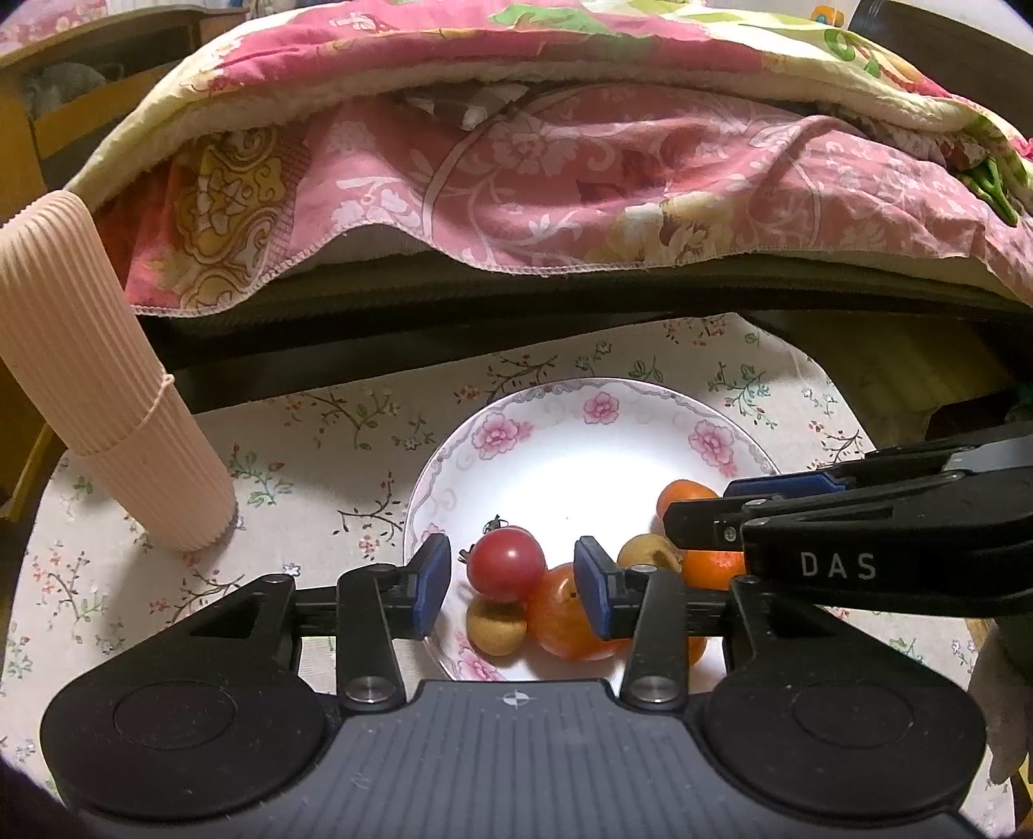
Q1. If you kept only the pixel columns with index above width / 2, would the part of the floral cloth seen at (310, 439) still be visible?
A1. no

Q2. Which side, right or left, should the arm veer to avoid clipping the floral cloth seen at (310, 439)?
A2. right

